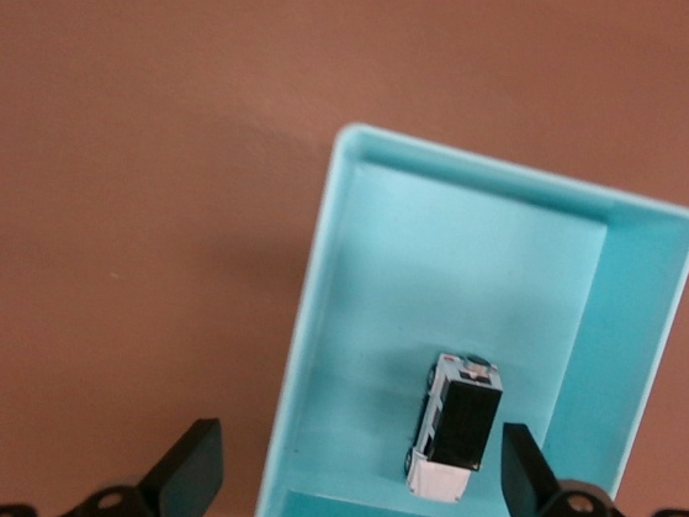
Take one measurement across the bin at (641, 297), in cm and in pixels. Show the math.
Actual size ≈ 23.8 cm
Opposite edges: (293, 337), (638, 423)
Size in the image = √((638 - 293)² + (423 - 337)²) = 356 px
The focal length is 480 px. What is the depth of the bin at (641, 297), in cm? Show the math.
Distance from the camera = focal length × actual size / size in the image = 480 × 23.8 / 356 = 32.1 cm
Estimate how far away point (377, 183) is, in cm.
38.6
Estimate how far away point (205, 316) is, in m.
0.395
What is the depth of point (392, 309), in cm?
40.2
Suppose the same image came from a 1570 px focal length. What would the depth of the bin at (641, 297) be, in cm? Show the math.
Distance from the camera = focal length × actual size / size in the image = 1570 × 23.8 / 356 = 105.0 cm
